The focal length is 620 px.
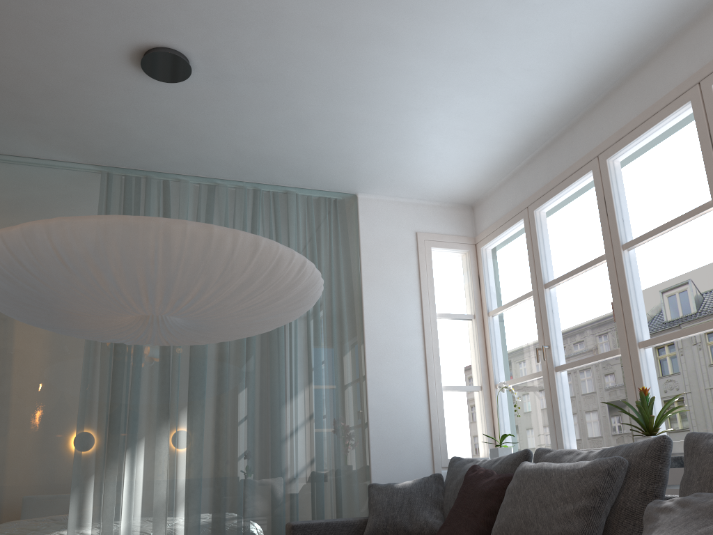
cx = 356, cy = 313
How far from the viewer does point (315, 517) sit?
3.81 meters

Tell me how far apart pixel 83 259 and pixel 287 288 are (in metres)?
0.76

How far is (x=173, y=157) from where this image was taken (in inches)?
153

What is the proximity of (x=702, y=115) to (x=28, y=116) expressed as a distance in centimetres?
345

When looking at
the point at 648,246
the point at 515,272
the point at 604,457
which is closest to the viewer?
the point at 604,457

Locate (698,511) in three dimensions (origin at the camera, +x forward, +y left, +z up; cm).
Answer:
(176, -98, -57)

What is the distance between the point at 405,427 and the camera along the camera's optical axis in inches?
164

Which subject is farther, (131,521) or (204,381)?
(204,381)

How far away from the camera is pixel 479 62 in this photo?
3.12 m

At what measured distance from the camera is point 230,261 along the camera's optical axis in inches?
86.5

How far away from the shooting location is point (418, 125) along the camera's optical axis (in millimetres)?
3664

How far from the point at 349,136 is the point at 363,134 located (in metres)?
0.09

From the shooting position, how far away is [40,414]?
3.47 metres

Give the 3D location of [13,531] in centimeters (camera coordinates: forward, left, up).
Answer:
(328, 183, -116)

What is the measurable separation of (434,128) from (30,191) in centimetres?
249

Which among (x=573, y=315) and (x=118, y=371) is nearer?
(x=118, y=371)

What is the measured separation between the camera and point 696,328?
9.22ft

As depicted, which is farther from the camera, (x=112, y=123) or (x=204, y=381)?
(x=204, y=381)

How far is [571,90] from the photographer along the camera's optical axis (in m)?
3.39

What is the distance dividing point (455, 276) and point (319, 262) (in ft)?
95.4

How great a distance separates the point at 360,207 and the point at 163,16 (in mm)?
2044

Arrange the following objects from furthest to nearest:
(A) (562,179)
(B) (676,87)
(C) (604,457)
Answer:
(A) (562,179) → (B) (676,87) → (C) (604,457)

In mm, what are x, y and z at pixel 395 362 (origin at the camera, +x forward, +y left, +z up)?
(4255, -267, -337)
